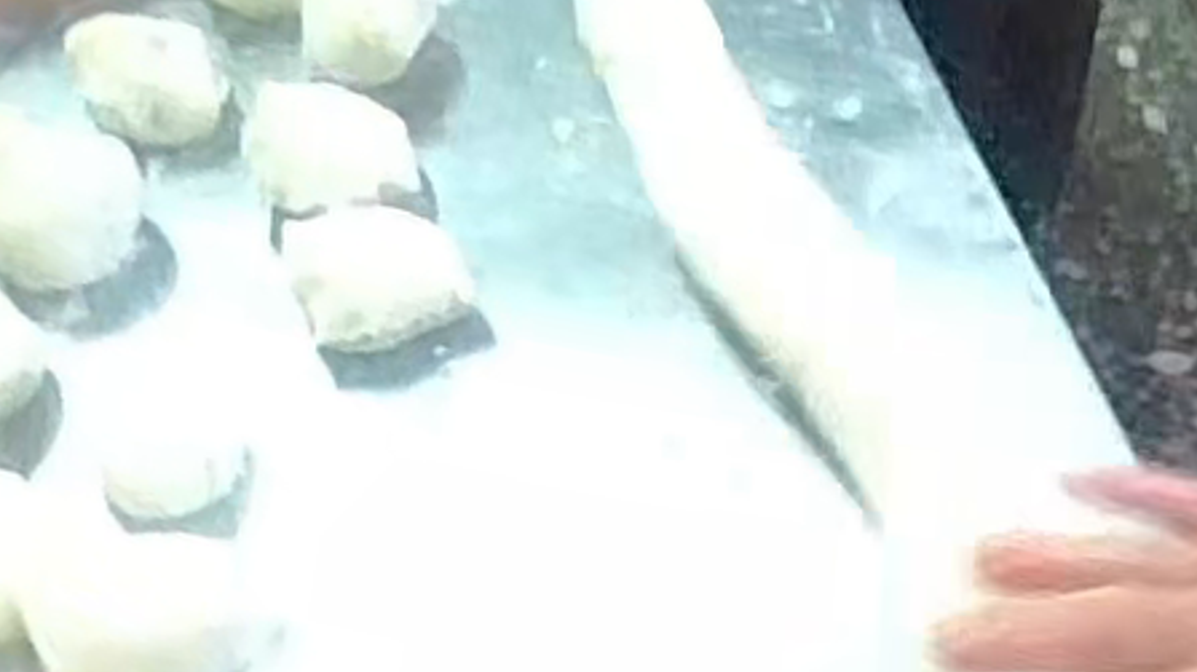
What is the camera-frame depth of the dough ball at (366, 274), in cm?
59.9
